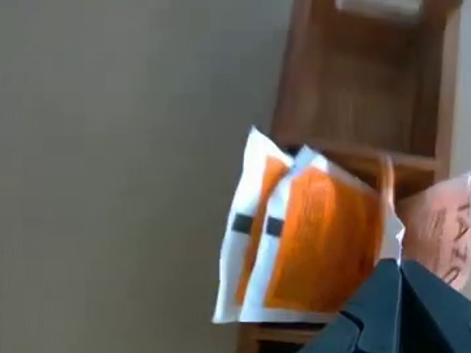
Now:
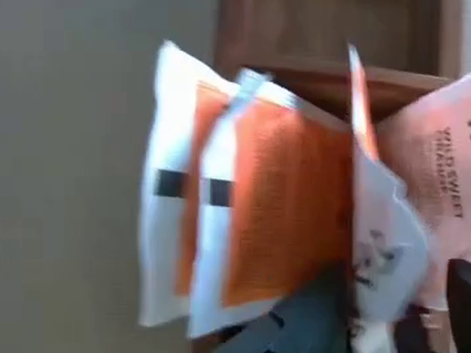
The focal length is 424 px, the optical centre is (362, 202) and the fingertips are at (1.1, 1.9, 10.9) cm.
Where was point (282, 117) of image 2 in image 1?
[324, 181]
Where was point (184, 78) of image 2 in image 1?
[260, 153]
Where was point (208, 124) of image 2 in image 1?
[272, 183]
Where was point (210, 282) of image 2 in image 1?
[259, 290]
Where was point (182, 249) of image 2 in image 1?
[244, 270]
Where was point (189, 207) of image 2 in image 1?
[253, 241]
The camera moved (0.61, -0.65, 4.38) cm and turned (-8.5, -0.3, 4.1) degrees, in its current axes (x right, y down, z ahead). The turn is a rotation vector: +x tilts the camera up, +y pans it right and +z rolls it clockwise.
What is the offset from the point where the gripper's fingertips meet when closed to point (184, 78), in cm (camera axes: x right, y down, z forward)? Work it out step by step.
Same point in image 1: (260, 153)
Lens distortion: small
With the camera's turn undone = (260, 153) rotated by (8.5, 0.3, -4.1) degrees = (254, 95)
Parallax in x = 254 - 184 = 70 px
Pixels from centre = 254 - 362 = -108 px
Depth = (focal length * move right - pixels from centre * move ahead) / parallax = (424 * 0.61 - (-108) * 4.38) / 70 = (258.64 - (-473.04)) / 70 = 731.68 / 70 = 10.5 cm
Right of the camera = (x - centre x) * depth / focal length = (184 - 362) * 10.5 / 424 = -4.4 cm
Down from the camera = (y - centre y) * depth / focal length = (78 - 202) * 10.5 / 424 = -3.1 cm
From the fingertips = (right, down, depth) - fingertips = (-4.4, -3.1, 10.5) - (1.1, 1.9, 10.9) = (-5.5, -5.0, -0.4) cm
Between the fingers? no
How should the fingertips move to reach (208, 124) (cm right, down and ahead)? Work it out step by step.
Same point in image 1: (272, 183)
Lens distortion: small
With the camera's turn undone = (272, 183) rotated by (8.5, 0.3, -4.1) degrees = (269, 126)
Parallax in x = 269 - 208 = 61 px
Pixels from centre = 269 - 362 = -93 px
Depth = (focal length * move right - pixels from centre * move ahead) / parallax = (424 * 0.61 - (-93) * 4.38) / 61 = (258.64 - (-407.34)) / 61 = 665.98 / 61 = 10.9 cm
Right of the camera = (x - centre x) * depth / focal length = (208 - 362) * 10.9 / 424 = -4.0 cm
Down from the camera = (y - centre y) * depth / focal length = (124 - 202) * 10.9 / 424 = -2.0 cm
From the fingertips = (right, down, depth) - fingertips = (-4.0, -2.0, 10.9) - (1.1, 1.9, 10.9) = (-5.1, -3.9, 0.0) cm
Between the fingers? no
